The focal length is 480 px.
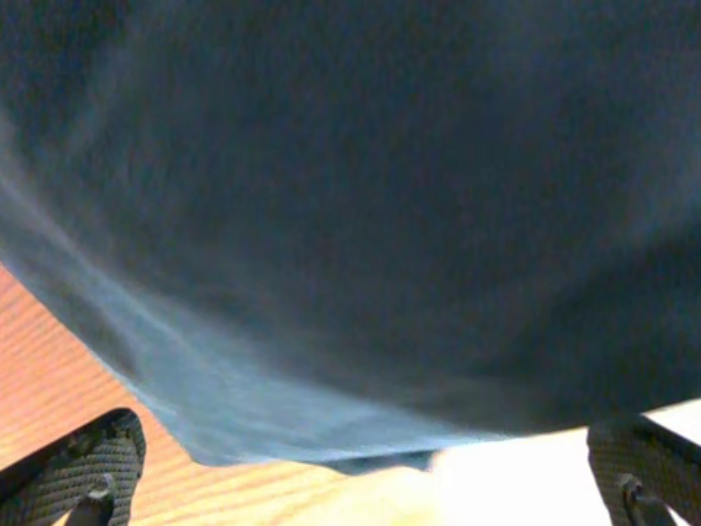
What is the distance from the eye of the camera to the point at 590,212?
0.107 m

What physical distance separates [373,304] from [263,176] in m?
0.045

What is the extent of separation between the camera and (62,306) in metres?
0.165

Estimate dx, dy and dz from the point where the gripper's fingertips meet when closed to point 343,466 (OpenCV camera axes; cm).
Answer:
(-0.5, 4.8, 9.5)

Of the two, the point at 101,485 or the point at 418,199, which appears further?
the point at 418,199

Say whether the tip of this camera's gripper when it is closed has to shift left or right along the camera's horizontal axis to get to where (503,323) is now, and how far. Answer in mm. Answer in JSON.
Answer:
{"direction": "right", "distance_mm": 39}

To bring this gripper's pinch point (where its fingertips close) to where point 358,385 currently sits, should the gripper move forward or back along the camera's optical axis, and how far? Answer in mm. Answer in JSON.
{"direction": "forward", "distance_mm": 56}

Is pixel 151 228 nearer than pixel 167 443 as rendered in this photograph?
Yes

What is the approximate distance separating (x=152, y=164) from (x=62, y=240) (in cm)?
4.8

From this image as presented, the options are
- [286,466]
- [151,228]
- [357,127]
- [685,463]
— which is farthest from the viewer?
[286,466]

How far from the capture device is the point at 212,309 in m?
0.143

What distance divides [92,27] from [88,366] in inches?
4.90

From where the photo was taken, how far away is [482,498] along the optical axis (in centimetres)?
18.7

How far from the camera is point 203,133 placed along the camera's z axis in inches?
4.57

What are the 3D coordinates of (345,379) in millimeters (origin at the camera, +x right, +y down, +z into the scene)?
(-2, 37, 151)

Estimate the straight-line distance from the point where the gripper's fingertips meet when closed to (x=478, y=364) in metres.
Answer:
0.055

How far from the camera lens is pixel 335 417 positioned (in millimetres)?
164

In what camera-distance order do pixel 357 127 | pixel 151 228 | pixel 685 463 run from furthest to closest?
pixel 151 228 → pixel 357 127 → pixel 685 463

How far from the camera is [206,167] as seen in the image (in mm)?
120

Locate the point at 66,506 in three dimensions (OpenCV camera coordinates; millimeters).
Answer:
(-44, 37, 74)

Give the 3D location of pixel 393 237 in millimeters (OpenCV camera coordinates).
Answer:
(11, -6, 121)

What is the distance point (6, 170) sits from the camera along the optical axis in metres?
0.138

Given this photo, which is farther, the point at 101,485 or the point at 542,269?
the point at 542,269

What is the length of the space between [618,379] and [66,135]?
0.535ft

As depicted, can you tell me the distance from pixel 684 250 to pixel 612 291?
18 millimetres

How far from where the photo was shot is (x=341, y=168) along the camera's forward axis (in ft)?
0.374

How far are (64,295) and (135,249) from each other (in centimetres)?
4.6
